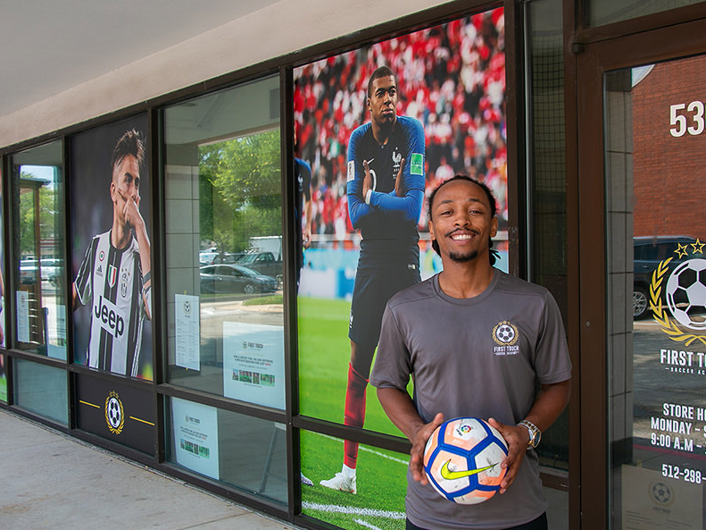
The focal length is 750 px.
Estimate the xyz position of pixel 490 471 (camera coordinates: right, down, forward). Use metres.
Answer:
(0.37, 0.55, 1.97)

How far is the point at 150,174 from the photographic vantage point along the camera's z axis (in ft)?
19.2

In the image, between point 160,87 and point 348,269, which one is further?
point 160,87

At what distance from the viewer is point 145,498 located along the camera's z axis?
17.2 feet

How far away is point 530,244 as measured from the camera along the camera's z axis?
3.35m

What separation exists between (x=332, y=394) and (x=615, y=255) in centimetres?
199

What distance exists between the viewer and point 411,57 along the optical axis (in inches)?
153

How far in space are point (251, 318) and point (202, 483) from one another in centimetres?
131

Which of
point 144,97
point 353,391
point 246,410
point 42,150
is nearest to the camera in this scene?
point 353,391

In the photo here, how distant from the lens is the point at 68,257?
280 inches

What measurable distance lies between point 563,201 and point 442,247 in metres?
1.21

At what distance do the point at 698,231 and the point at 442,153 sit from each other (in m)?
1.35

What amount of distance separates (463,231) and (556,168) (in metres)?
1.25

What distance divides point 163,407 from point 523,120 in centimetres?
383

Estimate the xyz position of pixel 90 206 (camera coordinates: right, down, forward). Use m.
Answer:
(-2.39, -0.53, 6.85)

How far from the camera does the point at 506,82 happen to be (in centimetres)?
337

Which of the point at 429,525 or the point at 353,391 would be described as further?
the point at 353,391

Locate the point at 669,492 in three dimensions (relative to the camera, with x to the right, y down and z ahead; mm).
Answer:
(1247, 892, 2896)

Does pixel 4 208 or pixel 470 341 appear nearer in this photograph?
pixel 470 341

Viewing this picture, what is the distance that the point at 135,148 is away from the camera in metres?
6.15

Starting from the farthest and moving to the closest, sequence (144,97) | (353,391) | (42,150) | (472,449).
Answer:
(42,150)
(144,97)
(353,391)
(472,449)

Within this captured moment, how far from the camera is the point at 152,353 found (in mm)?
5909

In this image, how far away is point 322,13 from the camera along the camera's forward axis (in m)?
4.40
